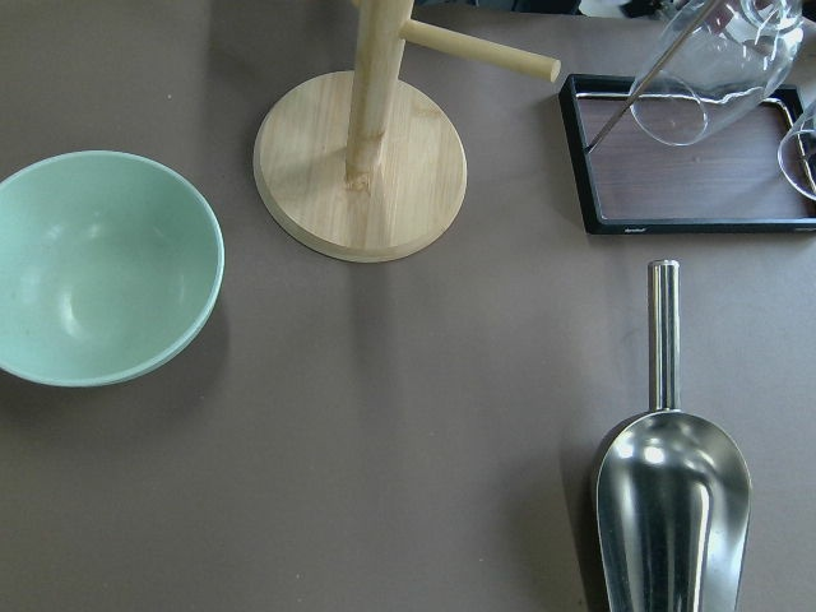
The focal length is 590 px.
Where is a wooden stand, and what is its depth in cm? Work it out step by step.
Position in the image: (361, 168)
Opposite edges: (322, 75), (465, 177)
Size in pixels = sqrt((465 - 322)^2 + (177 - 75)^2) = 176 px
Physical size: about 12.8 cm
Distance from the camera = focal length * physical size / size in pixels = 590 * 12.8 / 176 = 42.9 cm
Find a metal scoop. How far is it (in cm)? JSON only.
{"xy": [672, 483], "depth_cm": 35.4}
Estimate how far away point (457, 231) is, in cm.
41.6
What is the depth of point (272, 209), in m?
0.39
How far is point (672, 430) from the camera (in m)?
0.35
